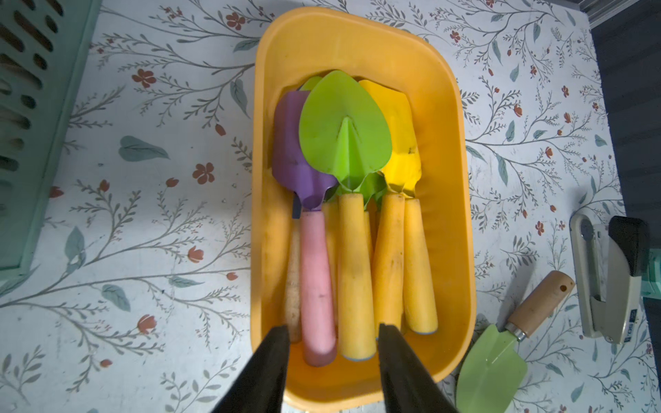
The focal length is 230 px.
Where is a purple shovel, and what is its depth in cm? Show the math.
Pixel: (292, 149)
Edges: (290, 91), (335, 355)
Span in the image = sqrt((335 - 290)^2 + (355 - 91)^2) = 268 px
Actual span ≈ 19.1 cm
Distance = focal length * actual span / span in the image = 230 * 19.1 / 268 = 16.4 cm
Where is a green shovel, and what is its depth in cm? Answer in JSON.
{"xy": [343, 124], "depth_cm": 17.0}
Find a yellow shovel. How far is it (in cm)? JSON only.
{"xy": [396, 124], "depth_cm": 19.5}
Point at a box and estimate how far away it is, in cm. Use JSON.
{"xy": [449, 221], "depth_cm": 19.3}
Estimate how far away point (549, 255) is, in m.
0.30
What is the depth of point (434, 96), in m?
0.20
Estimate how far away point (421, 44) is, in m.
0.18
